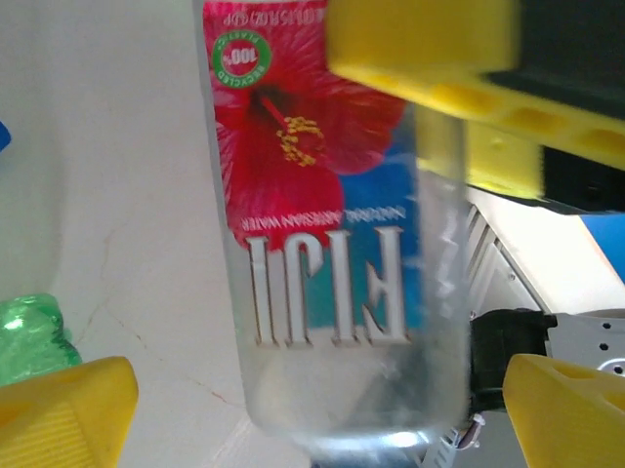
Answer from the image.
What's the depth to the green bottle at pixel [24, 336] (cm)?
19.6 centimetres
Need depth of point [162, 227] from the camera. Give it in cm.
31.6 centimetres
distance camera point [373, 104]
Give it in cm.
7.1 centimetres
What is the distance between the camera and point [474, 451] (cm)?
46.1 centimetres
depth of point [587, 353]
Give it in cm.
31.1 centimetres
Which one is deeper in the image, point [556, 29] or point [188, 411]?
point [188, 411]
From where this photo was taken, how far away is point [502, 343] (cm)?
34.3 centimetres
